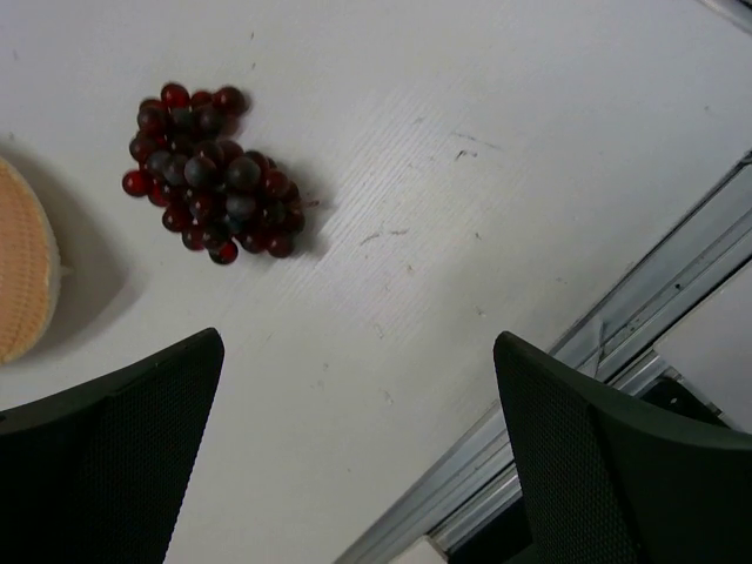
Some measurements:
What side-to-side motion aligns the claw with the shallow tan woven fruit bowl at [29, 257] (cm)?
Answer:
left by 28.8 cm
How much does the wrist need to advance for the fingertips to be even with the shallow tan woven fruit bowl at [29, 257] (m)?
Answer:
roughly 0.180 m
